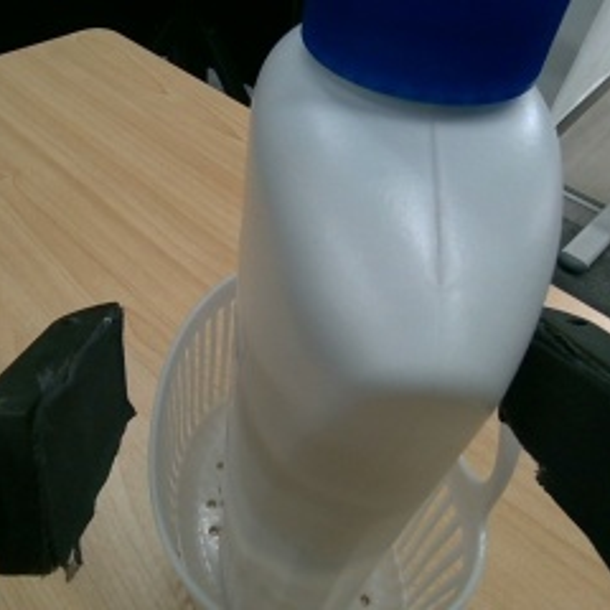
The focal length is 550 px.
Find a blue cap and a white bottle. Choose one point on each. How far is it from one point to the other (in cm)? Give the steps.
Blue cap: at (433, 44), depth ≈ 7.1 cm
White bottle: at (395, 306), depth ≈ 7.0 cm
Difference across the image ≈ 3.4 cm
Depth difference = 7.1 − 7.0 = 0.1 cm
Straight-line distance = √(difference across the image² + depth difference²) = √(3.4² + 0.1²) = 3.4 cm
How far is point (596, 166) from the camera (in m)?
1.489
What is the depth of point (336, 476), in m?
0.098
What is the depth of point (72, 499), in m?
0.075
